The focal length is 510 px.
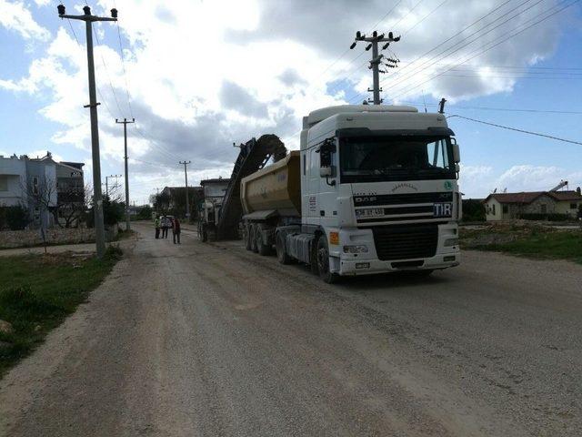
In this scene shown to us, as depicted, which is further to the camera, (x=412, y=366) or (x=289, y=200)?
(x=289, y=200)

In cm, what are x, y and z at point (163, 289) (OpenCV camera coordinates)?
(-293, 163, 1166)

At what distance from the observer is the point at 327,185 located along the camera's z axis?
10555 millimetres

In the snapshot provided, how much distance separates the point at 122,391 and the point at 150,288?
7.30m

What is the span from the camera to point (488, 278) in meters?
10.9

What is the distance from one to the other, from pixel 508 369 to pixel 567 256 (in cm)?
1072

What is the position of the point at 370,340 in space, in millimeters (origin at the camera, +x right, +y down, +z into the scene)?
(1000, 1525, 6395)

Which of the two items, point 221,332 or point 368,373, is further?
point 221,332

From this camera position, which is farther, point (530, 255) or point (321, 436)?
point (530, 255)

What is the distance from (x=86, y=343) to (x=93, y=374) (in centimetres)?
157

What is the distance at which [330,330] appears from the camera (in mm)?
6980

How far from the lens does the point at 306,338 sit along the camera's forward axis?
6.63m

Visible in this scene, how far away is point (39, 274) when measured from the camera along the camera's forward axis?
52.5ft

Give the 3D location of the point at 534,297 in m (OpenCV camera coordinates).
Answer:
(4.08, 1.32, 8.54)

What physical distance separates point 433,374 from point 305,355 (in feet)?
4.92

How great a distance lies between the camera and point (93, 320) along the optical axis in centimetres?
868

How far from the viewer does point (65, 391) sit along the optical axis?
16.7 feet

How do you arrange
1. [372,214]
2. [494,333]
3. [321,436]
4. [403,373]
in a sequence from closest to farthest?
[321,436] → [403,373] → [494,333] → [372,214]

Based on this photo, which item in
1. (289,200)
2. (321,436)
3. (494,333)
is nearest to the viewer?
(321,436)

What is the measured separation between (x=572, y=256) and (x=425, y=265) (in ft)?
21.1

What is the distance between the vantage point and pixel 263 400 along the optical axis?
457 cm

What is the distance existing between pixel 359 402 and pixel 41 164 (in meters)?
62.4

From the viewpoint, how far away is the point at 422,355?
5633mm
